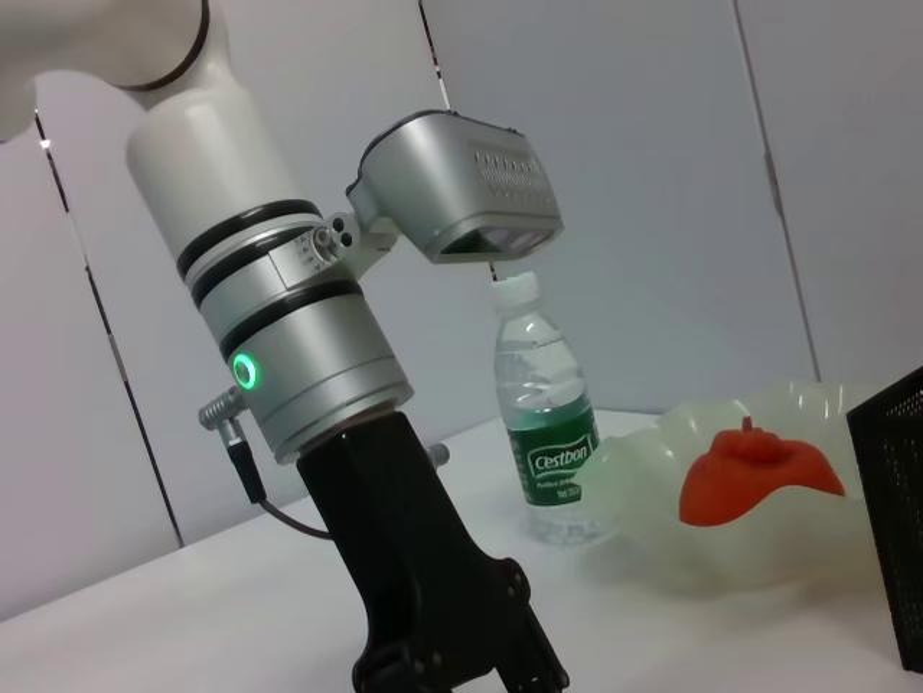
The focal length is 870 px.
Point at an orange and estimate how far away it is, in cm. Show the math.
Pixel: (757, 468)
Edges: (682, 483), (818, 450)
Apparent size = √((818 - 682)² + (483 - 450)²) = 140 px
Physical size ≈ 7.5 cm
Distance from the camera = focal length × physical size / apparent size = 870 × 7.5 / 140 = 46.6 cm
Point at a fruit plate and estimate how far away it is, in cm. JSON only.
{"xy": [649, 478], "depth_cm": 55.8}
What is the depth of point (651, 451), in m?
0.57
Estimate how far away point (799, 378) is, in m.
0.68
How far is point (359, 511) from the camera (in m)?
0.31
